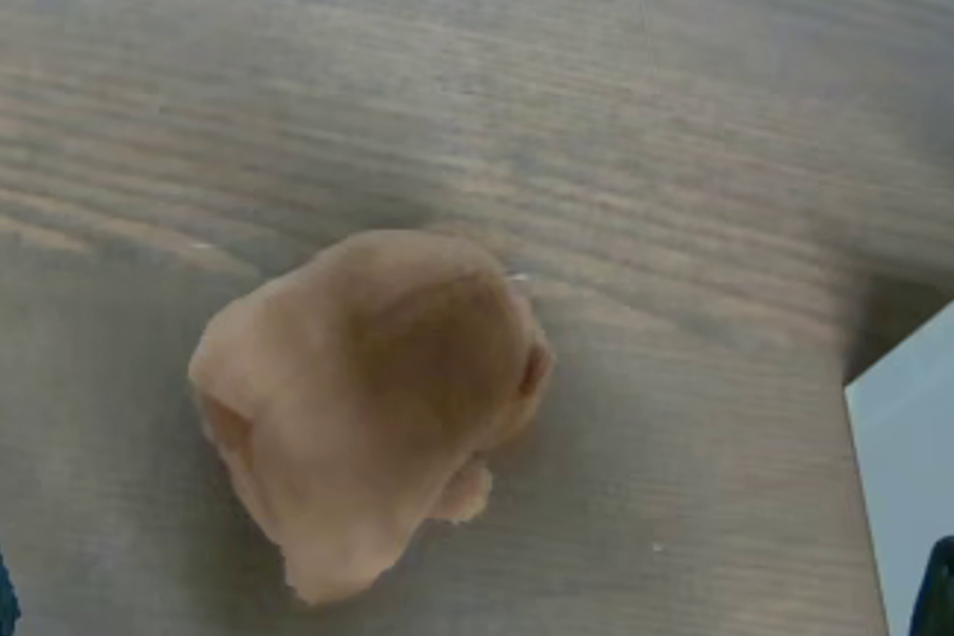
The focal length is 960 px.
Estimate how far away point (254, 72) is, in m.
0.401
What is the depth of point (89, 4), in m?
0.408
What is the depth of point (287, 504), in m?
0.259
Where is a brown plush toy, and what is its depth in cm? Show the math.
Pixel: (372, 366)
Endpoints: (235, 482), (531, 312)
Size in pixels = √((531 - 235)² + (482 - 312)²) = 341 px
Real size ≈ 9.7 cm
Depth = focal length · real size / size in pixels = 960 · 9.7 / 341 = 27.3 cm
